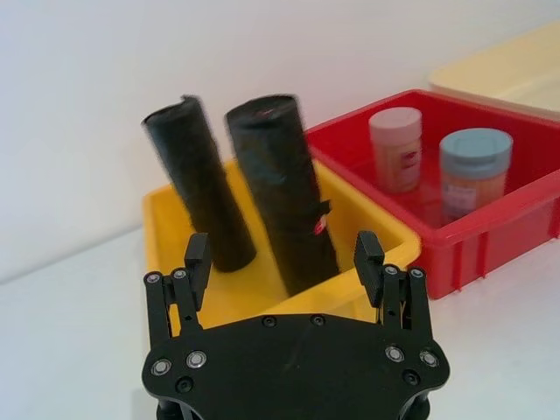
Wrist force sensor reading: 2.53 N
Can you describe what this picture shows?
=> A black gripper is in front of a yellow bin holding two black rolls, next to a red bin with two small lidded containers, on a white surface.
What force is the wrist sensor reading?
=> The wrist force sensor reads 2.53 N.
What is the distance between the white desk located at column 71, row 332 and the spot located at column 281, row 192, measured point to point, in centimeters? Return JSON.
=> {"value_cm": 25.8}
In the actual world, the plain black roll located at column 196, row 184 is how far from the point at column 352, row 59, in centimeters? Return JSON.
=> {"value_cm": 30.1}
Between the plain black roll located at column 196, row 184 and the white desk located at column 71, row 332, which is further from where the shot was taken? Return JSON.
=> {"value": "white desk"}
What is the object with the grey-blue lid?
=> It looks like a small jar or container with a label on it.
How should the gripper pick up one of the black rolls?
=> Close the fingers gently around the sides of the roll and lift it straight out without crushing it.
